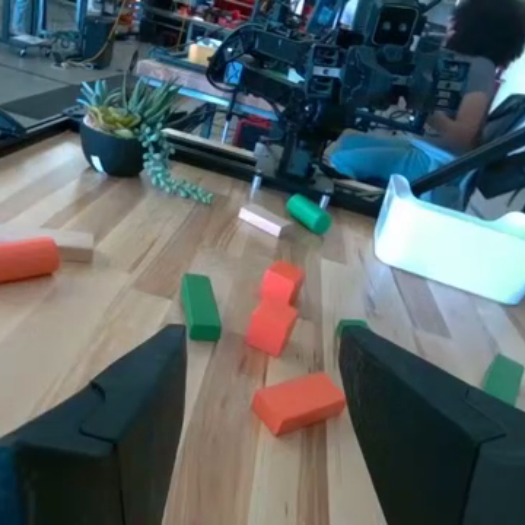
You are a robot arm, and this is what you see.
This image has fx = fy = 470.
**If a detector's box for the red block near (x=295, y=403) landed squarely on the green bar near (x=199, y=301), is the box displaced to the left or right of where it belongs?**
left

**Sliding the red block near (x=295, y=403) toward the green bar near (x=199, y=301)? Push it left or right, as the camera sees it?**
left

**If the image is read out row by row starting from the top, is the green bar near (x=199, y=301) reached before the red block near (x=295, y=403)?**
yes

